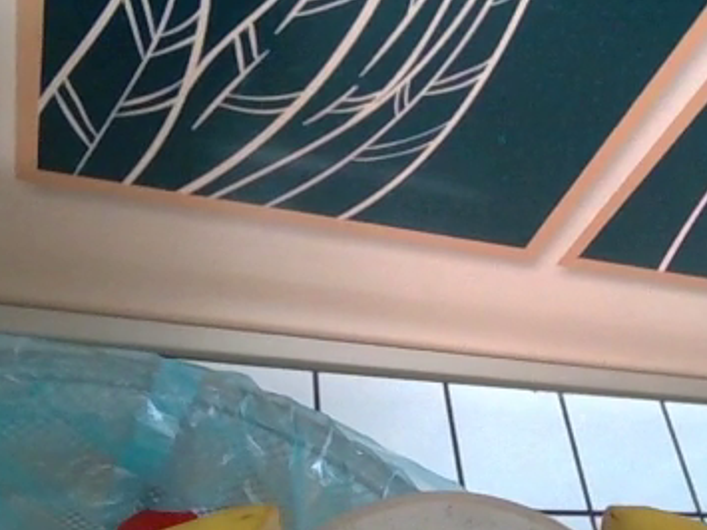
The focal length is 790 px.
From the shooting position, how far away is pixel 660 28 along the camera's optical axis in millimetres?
396

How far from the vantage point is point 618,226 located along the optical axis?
52.3cm

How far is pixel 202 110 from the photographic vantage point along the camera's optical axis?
0.422 m

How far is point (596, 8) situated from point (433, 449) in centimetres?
31.1

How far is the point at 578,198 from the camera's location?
1.633 feet

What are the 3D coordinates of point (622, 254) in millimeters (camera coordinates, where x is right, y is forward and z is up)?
(192, 548, 8)

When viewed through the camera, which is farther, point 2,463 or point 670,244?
point 670,244

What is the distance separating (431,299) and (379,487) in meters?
0.379

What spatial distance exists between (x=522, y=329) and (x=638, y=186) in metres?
0.164

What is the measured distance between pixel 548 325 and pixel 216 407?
453mm

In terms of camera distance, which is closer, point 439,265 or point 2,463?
point 2,463

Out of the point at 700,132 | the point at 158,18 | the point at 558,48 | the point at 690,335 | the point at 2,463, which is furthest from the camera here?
the point at 690,335

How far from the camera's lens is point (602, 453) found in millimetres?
591

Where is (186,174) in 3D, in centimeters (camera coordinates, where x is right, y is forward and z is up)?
(-9.5, 45.9, 5.2)

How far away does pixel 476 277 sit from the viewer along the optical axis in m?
0.556

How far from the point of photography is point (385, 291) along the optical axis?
1.840 feet

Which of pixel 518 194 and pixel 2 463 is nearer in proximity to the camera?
pixel 2 463

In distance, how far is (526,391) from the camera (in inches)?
23.79

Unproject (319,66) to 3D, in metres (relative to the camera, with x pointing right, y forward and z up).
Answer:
(-0.017, 0.404, 0.101)

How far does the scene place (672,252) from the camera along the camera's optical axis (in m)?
0.550

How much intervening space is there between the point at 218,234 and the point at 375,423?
0.169m

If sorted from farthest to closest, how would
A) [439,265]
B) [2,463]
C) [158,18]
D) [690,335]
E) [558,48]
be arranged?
[690,335] > [439,265] > [558,48] > [158,18] > [2,463]

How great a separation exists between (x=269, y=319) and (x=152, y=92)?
0.209 meters
